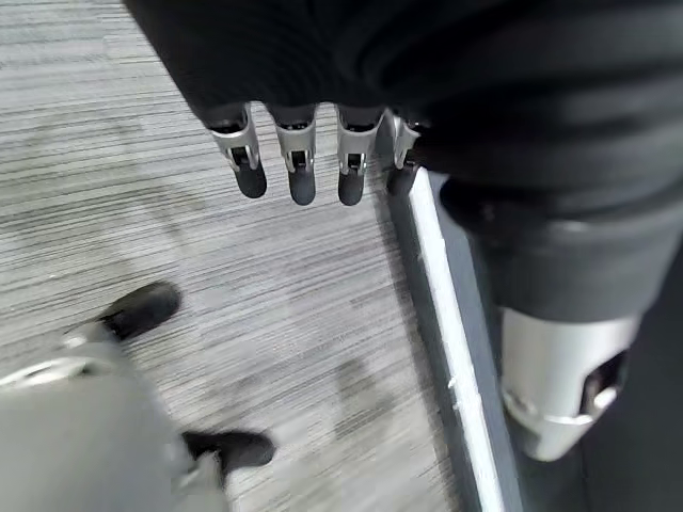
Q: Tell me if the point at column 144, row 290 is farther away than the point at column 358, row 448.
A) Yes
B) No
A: B
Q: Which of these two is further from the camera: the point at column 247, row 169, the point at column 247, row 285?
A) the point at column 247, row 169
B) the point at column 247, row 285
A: B
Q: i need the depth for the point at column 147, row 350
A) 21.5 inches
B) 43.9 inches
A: A
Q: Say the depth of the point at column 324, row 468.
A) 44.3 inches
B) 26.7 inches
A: B
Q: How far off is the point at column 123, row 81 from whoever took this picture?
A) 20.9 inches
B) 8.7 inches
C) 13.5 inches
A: A
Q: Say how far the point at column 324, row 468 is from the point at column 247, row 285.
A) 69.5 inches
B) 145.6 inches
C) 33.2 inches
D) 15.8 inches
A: D
